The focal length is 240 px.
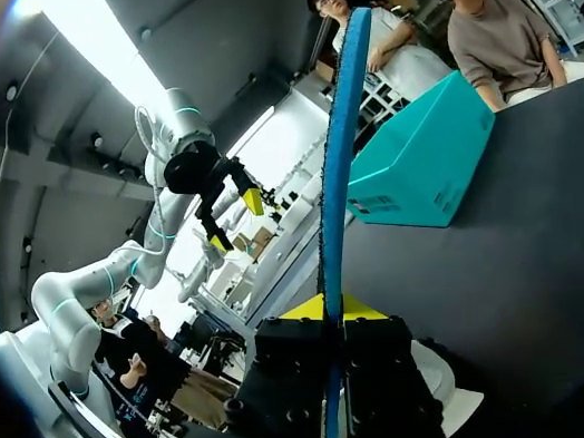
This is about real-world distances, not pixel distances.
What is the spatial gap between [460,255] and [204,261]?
1808 millimetres

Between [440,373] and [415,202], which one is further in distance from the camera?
[415,202]

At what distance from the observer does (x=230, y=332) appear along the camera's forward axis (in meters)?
2.298

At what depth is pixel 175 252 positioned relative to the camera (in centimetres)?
471.5

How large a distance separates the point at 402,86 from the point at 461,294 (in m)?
1.279

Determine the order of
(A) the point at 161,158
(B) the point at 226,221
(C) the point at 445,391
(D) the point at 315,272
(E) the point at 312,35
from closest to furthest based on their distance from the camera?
(C) the point at 445,391, (A) the point at 161,158, (D) the point at 315,272, (B) the point at 226,221, (E) the point at 312,35

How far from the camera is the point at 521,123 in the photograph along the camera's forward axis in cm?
23.8

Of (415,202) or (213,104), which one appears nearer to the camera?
(415,202)

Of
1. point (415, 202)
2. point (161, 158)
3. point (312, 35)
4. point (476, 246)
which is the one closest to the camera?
point (476, 246)

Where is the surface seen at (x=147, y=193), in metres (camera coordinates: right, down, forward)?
(-2.540, -0.399, 3.502)

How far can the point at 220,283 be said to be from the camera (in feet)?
15.525

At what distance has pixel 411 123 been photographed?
560 mm

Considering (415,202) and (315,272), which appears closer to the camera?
(415,202)

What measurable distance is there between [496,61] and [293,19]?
397.2 cm

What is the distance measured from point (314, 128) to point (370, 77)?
178.0cm

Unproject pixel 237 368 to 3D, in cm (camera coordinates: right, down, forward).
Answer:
(-106.7, 259.8, 345.1)

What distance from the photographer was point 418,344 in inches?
5.56

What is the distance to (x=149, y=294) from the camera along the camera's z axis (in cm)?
462.3

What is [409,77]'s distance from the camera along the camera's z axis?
3.280ft

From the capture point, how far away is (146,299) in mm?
4609

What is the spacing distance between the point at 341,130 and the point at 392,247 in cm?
41.8

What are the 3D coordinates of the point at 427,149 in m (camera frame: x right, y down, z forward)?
(0.204, -0.106, 0.303)

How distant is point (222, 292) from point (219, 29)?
4.836 metres
